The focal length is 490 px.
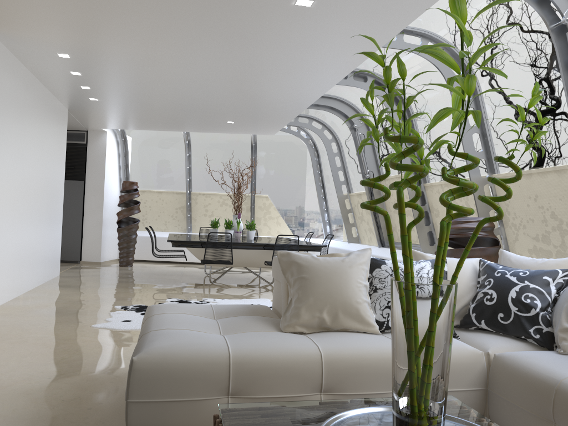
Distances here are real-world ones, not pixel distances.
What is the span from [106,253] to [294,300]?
9041 mm

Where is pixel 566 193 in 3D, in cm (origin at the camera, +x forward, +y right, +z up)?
(456, 262, 18)

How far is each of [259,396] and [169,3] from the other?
330 centimetres

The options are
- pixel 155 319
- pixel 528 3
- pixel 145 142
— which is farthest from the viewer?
pixel 145 142

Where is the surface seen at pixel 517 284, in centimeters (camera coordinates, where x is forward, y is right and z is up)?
(292, 139, -43)

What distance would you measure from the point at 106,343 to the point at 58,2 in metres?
2.95

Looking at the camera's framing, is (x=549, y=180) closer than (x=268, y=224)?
Yes

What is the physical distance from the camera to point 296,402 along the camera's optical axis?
6.11ft

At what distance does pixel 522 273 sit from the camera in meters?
2.98

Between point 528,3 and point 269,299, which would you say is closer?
point 528,3

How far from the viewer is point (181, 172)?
11.8 metres

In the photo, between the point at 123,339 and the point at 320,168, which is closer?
the point at 123,339

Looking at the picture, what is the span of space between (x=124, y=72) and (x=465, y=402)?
17.9 feet

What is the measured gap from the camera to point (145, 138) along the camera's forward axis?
11.5 m

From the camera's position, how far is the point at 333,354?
8.10 ft

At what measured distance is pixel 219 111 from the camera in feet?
26.9

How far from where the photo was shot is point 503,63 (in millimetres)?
4999

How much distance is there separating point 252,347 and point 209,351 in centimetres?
21

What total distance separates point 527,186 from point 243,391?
13.0 feet

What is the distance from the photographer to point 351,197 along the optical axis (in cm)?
992

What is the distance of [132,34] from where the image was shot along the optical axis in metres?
4.89

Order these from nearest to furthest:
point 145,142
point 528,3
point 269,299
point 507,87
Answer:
point 528,3 < point 507,87 < point 269,299 < point 145,142

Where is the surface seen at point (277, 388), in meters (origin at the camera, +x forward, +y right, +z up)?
(2.37, -0.03, -0.84)
